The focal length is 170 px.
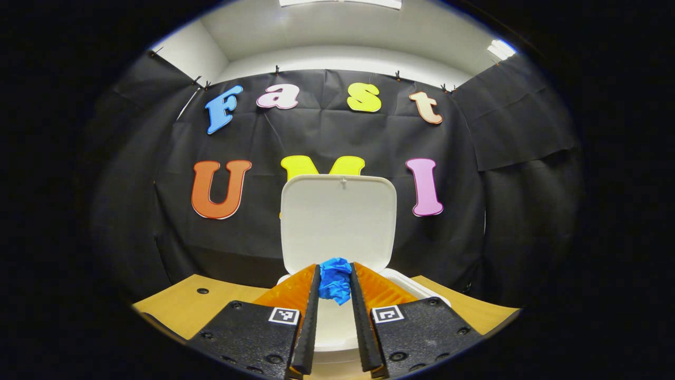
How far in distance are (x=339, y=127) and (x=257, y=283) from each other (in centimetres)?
84.5

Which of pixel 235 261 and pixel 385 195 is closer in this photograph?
pixel 385 195

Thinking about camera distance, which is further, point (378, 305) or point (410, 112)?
point (410, 112)

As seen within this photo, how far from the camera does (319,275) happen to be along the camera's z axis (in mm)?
127

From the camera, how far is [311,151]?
682 millimetres

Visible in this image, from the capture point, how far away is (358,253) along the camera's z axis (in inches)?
10.03

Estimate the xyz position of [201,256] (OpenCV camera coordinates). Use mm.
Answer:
(-579, 307, 500)

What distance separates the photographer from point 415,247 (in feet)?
2.139

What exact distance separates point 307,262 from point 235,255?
0.479 meters

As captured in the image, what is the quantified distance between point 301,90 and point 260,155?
1.519ft

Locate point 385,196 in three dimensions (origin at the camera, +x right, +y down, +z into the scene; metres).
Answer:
(0.079, 0.004, 0.258)

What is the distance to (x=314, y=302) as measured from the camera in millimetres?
82

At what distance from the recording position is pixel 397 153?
28.63 inches

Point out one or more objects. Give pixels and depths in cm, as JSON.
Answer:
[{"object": "white bin", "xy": [422, 294], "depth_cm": 15.8}, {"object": "blue crumpled paper", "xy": [334, 279], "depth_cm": 12.8}]

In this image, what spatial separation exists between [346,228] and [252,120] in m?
0.725

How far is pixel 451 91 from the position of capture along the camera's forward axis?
2.438ft

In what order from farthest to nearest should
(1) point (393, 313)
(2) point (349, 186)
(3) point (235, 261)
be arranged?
(3) point (235, 261), (2) point (349, 186), (1) point (393, 313)

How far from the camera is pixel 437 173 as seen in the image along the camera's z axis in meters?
0.675
